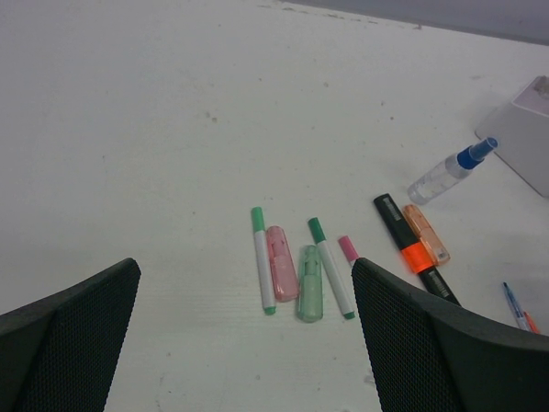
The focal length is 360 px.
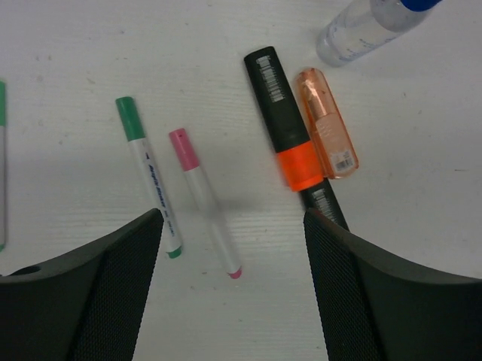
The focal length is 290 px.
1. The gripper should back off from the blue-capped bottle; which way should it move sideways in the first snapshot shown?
left
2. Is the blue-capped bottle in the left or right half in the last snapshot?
right
